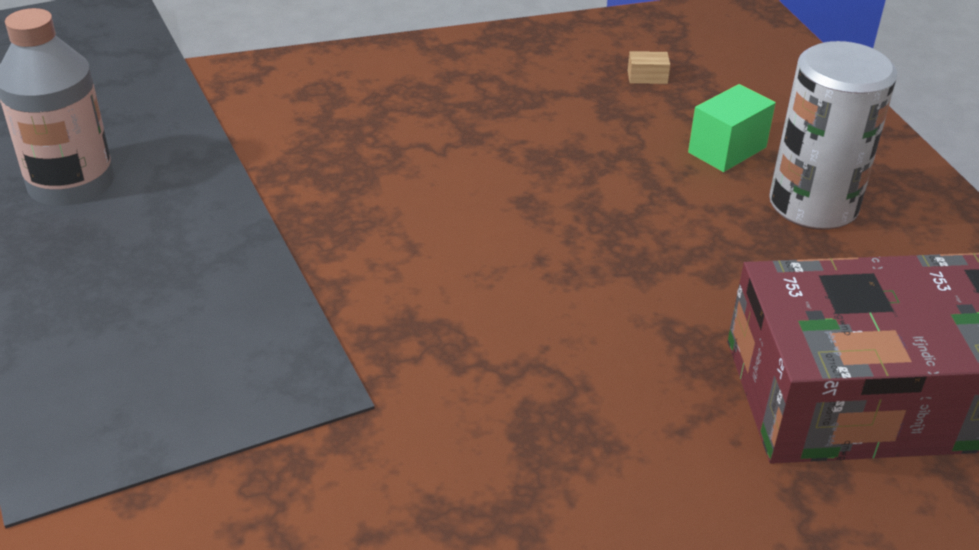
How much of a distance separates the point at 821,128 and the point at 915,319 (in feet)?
0.578

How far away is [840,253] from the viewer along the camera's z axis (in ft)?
2.695

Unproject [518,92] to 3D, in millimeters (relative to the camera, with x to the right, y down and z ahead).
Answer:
(24, -155, 982)

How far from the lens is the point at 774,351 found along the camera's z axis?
653 millimetres

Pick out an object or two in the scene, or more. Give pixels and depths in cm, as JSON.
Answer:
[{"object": "block", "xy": [648, 67], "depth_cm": 98.8}, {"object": "bottle", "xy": [53, 114], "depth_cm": 79.6}]

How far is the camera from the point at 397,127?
93.7cm

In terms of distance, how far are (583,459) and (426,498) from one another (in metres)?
0.095

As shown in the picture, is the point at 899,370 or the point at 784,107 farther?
the point at 784,107

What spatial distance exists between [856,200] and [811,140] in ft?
0.215

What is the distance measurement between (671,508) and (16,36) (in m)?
0.526

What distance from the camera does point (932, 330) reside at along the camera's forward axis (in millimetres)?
659

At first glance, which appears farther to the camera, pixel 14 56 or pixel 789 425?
pixel 14 56

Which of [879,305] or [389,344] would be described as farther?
[389,344]

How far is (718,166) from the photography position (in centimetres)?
89.9

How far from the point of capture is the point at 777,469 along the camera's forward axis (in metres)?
0.667

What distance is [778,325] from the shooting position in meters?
0.660

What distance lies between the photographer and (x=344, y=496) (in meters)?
0.646

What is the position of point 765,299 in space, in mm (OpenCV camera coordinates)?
(162, 15, 677)
